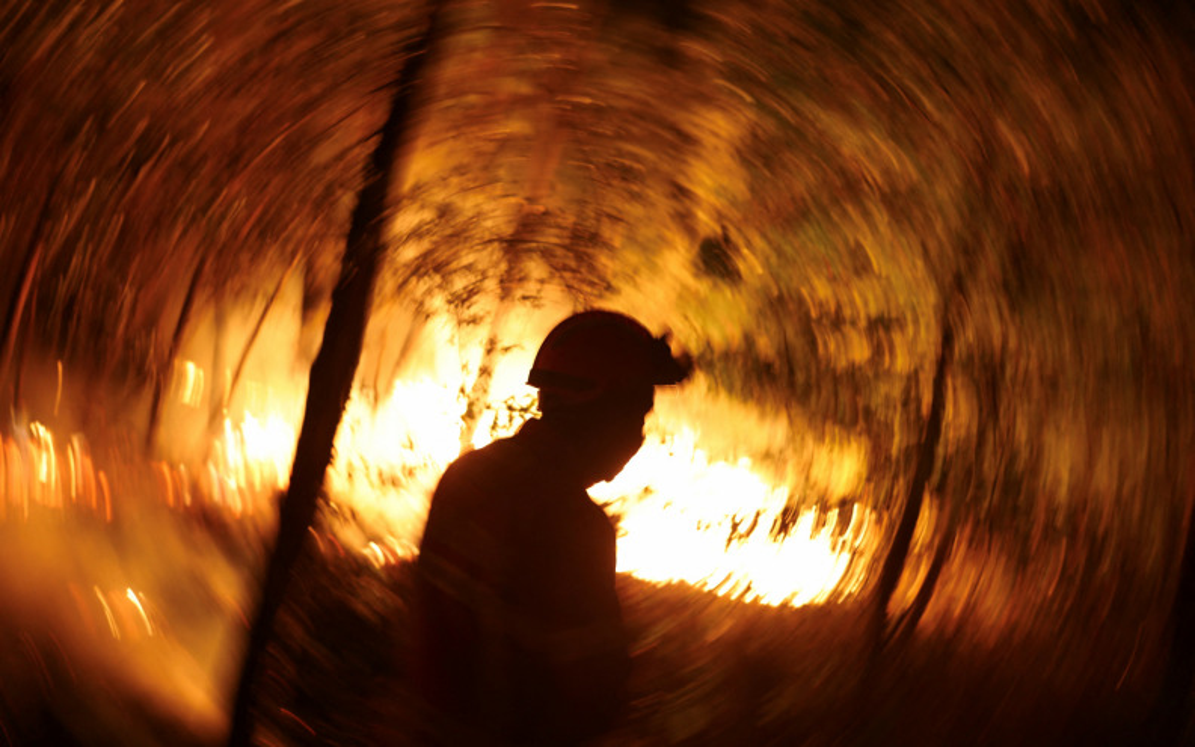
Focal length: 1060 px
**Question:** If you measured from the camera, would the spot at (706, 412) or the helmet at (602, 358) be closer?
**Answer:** helmet at (602, 358)

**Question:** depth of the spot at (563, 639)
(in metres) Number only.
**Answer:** 1.84

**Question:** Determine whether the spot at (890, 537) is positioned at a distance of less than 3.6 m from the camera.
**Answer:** Yes.

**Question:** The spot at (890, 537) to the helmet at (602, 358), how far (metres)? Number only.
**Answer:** 0.61

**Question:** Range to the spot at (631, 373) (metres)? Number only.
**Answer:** 1.99

